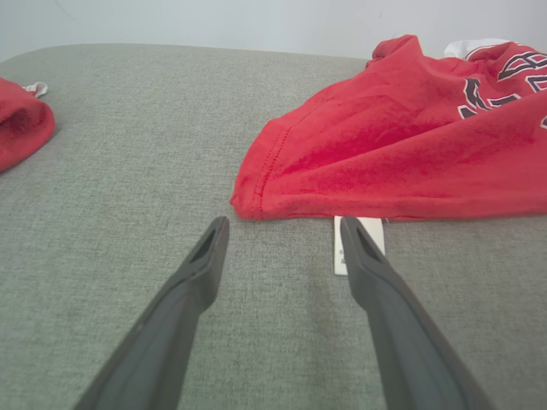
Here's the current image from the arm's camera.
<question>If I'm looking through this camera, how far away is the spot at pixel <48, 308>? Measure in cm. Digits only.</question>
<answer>12.6</answer>
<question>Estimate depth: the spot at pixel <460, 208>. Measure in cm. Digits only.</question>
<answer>16.1</answer>
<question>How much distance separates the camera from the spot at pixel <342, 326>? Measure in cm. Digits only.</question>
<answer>12.6</answer>
